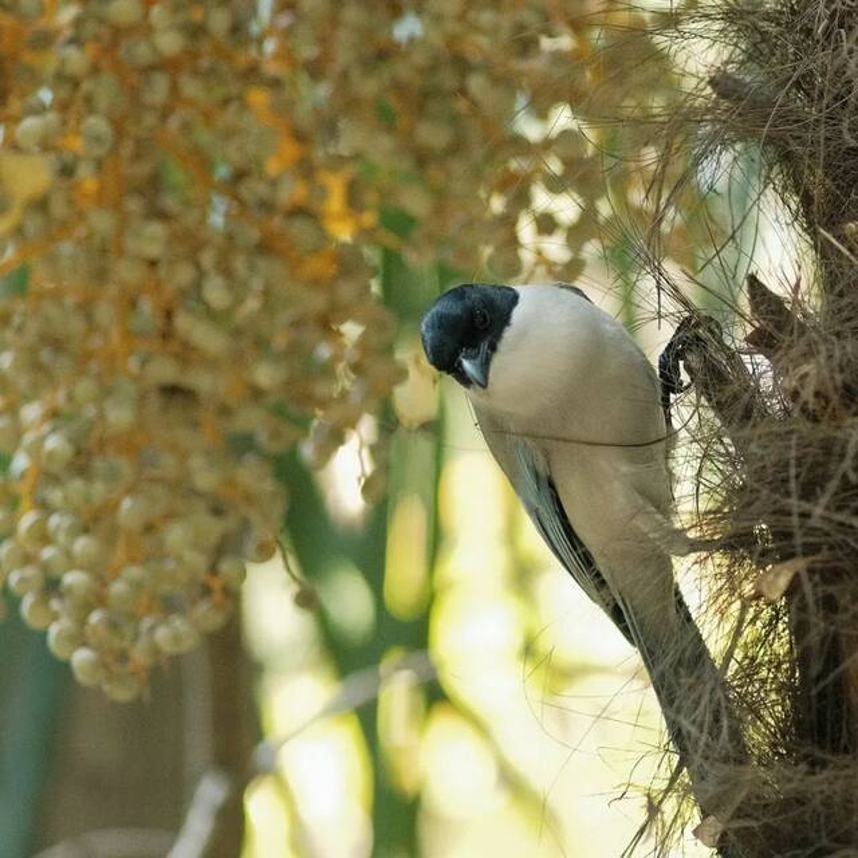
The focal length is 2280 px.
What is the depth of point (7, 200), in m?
0.90
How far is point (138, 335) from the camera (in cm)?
92.2
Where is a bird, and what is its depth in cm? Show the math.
Position in the image: (594, 484)
Edges: (498, 287), (731, 810)
Apparent size = sqrt((731 - 498)^2 + (810 - 287)^2) = 573 px
True size ≈ 26.0 cm
Distance from the camera = focal length * true size / apparent size = 2280 * 26.0 / 573 = 103.5 cm
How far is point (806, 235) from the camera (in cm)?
83.4
